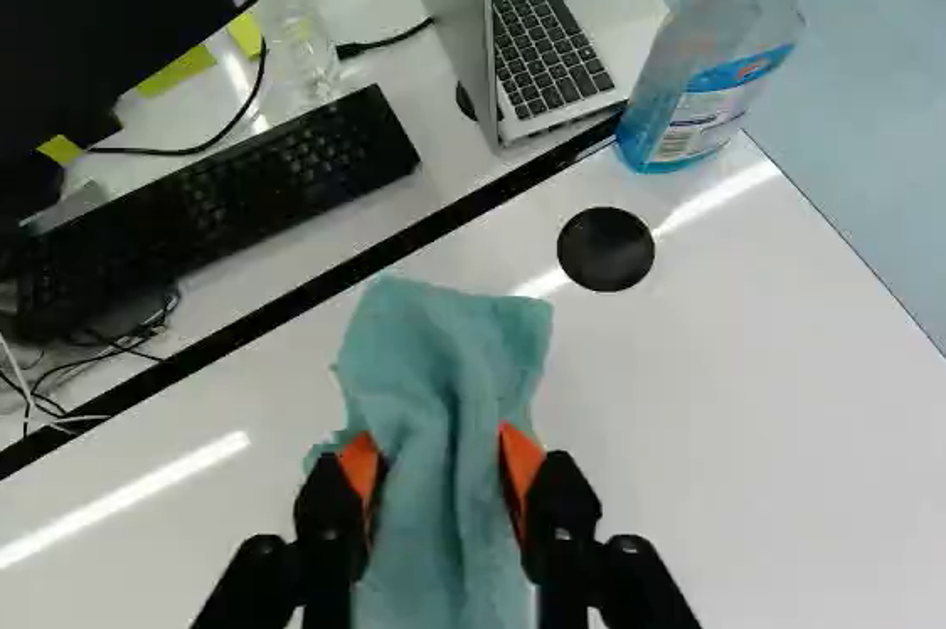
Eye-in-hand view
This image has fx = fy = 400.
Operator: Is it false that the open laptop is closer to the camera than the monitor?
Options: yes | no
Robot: yes
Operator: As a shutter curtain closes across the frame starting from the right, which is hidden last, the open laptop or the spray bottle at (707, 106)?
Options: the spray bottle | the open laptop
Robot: the open laptop
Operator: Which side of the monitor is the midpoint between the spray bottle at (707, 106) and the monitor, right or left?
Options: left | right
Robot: right
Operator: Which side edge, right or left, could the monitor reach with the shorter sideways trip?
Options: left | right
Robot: left
